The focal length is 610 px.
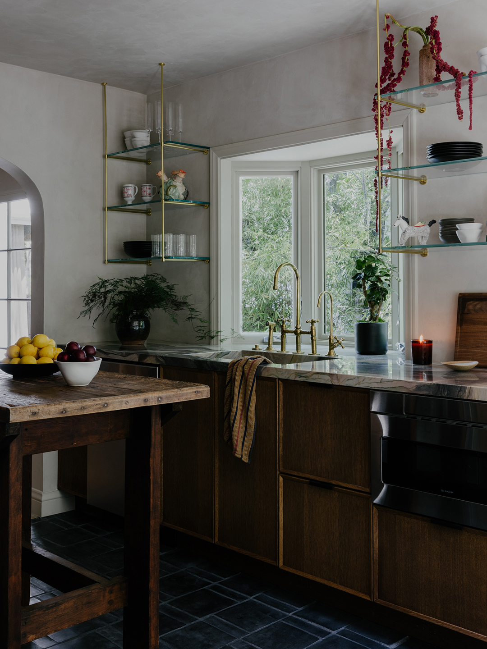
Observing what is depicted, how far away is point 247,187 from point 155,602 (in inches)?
103

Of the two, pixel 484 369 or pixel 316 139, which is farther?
pixel 316 139

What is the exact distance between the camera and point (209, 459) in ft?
9.75

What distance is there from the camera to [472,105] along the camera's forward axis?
8.77 ft

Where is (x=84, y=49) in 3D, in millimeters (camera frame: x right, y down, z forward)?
(-889, -1537, 3398)

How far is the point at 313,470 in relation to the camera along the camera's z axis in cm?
255

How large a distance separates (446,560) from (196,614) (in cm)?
105

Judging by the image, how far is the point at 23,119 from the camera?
3658 mm

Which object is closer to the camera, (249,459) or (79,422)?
(79,422)

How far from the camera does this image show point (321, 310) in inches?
146

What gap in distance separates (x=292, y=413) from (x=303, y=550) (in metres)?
0.59

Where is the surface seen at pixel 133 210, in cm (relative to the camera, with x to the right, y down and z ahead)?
(-76, -78, 416)

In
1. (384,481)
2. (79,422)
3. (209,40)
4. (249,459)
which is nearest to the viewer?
(79,422)

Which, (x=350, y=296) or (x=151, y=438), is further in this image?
(x=350, y=296)

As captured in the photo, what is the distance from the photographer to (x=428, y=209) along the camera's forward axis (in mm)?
2852

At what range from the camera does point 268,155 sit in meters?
3.66

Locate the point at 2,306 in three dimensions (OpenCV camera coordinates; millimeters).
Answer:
(-2148, -163, 5426)

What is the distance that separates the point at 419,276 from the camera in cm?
290

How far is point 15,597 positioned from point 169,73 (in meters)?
3.10

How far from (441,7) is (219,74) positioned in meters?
1.44

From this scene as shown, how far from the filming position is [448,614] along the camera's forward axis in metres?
2.15

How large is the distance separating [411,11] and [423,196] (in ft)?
2.85

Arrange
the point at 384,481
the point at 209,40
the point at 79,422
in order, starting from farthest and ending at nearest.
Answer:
the point at 209,40 → the point at 384,481 → the point at 79,422
